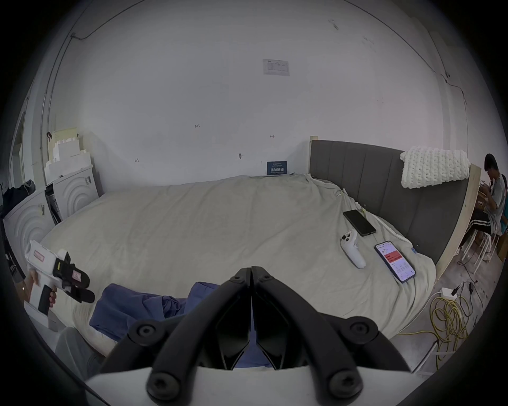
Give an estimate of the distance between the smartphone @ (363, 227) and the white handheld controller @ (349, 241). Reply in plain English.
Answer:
A straight line from the smartphone @ (363, 227) to the white handheld controller @ (349, 241) would be 5.9 inches long.
